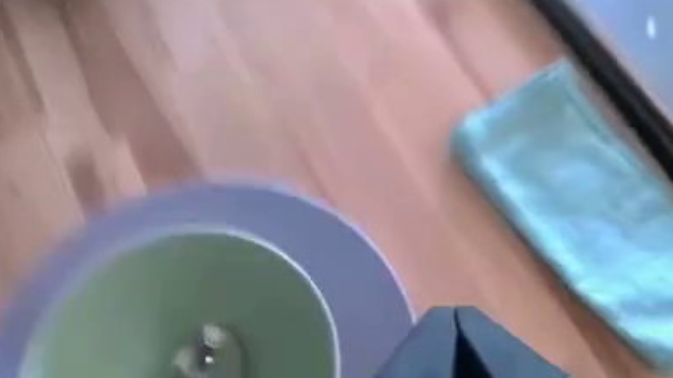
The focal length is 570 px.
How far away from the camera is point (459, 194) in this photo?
1.429ft

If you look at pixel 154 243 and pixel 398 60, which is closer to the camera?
pixel 154 243

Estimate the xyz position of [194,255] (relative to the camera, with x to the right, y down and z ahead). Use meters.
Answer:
(-0.082, 0.039, 0.340)

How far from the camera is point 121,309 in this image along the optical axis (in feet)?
1.131

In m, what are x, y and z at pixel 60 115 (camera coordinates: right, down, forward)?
(-0.213, -0.056, 0.471)

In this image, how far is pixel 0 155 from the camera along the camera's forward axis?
0.453 meters

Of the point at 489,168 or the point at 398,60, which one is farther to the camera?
the point at 398,60

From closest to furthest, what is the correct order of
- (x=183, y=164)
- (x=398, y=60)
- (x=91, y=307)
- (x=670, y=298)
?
(x=91, y=307)
(x=670, y=298)
(x=183, y=164)
(x=398, y=60)

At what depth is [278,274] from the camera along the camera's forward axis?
326mm

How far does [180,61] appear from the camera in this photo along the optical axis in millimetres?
499

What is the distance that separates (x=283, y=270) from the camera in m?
0.325

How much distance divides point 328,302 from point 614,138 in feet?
0.888

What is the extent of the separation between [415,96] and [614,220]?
0.623ft

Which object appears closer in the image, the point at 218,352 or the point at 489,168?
the point at 218,352

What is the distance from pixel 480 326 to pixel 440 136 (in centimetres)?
38.1

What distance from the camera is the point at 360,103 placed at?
0.478 meters

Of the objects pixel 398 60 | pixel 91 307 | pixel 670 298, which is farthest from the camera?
pixel 398 60

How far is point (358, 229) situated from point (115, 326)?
6.35 inches

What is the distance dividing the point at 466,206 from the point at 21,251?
31.8 cm

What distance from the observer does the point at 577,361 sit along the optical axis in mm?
372

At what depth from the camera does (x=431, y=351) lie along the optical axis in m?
0.081

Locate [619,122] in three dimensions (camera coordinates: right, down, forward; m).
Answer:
(0.243, -0.057, 0.468)

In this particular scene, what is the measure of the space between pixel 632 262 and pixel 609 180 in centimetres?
7.1
